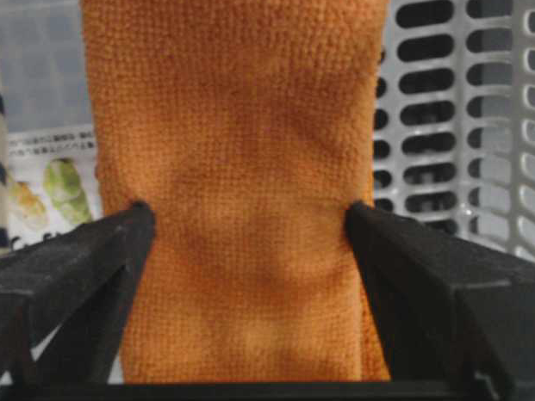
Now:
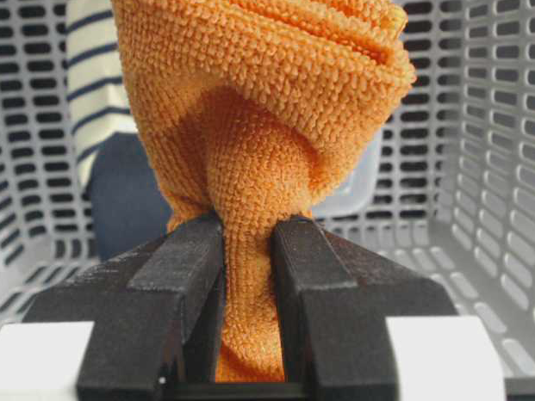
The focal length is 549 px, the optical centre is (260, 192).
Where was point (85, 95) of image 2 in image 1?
out of view
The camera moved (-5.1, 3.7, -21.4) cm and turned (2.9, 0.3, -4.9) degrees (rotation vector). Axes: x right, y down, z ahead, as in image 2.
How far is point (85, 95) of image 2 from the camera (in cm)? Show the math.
In image 1: out of view, so can't triangulate
Estimated depth ≈ 30.8 cm
